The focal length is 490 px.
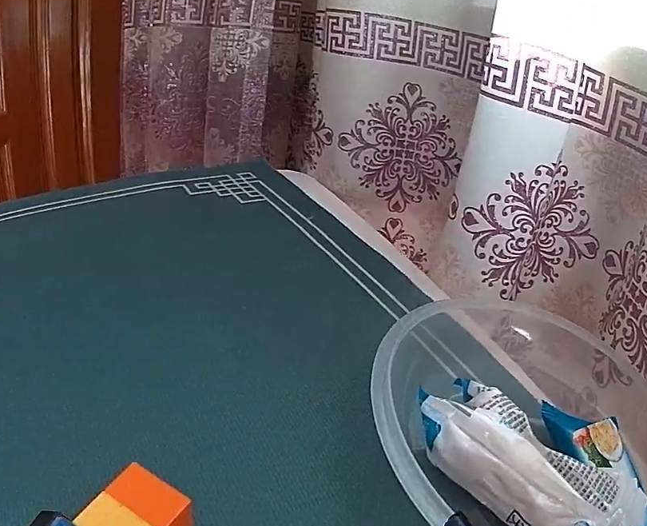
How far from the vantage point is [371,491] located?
0.224m

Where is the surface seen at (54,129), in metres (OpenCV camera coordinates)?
(-0.511, -0.291, 0.849)

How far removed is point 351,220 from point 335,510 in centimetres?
32.3

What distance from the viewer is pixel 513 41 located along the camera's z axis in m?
0.300

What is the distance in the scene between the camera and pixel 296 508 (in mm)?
208

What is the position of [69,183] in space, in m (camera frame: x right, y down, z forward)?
(-0.507, -0.186, 0.911)

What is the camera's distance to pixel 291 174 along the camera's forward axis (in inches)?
22.59

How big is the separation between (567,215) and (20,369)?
0.423m

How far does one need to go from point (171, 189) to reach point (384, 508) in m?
0.381

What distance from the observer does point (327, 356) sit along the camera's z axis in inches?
12.04

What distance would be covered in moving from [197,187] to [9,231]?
196 millimetres

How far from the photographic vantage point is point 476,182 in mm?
357

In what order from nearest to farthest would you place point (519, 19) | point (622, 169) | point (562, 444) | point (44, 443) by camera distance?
point (44, 443) < point (562, 444) < point (519, 19) < point (622, 169)

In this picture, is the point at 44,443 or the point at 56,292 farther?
the point at 56,292

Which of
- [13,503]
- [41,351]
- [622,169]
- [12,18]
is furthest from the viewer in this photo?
[12,18]

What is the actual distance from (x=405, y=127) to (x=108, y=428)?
0.423 metres

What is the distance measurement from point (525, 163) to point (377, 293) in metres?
0.152

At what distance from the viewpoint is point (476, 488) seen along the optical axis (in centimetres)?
21.2

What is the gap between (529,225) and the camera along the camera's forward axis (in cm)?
35.9

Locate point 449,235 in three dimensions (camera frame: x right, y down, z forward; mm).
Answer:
(101, -25, 390)

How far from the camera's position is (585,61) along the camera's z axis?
0.314 m

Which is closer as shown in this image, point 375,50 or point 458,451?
point 458,451

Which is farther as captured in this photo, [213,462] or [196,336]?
[196,336]
